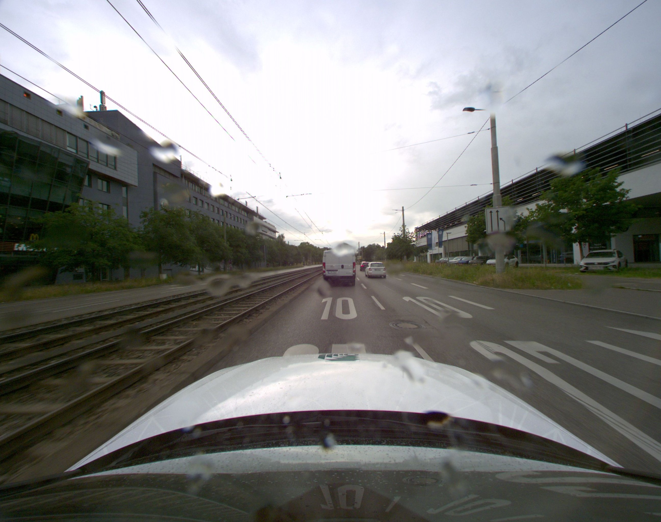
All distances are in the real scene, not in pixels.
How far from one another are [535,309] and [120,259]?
99.2ft

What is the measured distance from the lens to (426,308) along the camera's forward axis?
785 cm

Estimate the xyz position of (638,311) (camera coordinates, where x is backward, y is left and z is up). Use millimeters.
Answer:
(-6858, -8411, -1420)

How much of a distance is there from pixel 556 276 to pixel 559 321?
837cm

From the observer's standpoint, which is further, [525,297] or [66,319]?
[525,297]

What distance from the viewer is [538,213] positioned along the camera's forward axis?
22.0 meters

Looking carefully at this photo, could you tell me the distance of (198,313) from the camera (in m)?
7.42

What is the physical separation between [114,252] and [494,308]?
2914cm

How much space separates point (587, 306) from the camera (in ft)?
26.2

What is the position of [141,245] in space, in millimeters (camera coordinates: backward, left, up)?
(-28255, 22078, 1620)

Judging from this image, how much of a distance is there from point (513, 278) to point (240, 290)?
15084 millimetres

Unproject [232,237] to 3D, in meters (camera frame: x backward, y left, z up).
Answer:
(-47.60, 19.81, 4.16)

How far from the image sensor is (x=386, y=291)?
12225mm

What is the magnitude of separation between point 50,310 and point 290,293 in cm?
1021

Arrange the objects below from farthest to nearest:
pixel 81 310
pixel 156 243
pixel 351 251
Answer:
1. pixel 156 243
2. pixel 351 251
3. pixel 81 310

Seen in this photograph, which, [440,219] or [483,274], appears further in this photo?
[440,219]

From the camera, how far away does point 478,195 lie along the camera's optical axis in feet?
50.2

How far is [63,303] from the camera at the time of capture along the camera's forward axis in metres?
13.2

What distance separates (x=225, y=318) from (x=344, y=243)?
8433 mm

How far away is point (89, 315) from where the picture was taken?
7860mm

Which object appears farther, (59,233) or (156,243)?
(156,243)

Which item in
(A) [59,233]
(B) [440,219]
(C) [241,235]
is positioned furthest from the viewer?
(B) [440,219]

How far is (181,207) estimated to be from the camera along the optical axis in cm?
3139
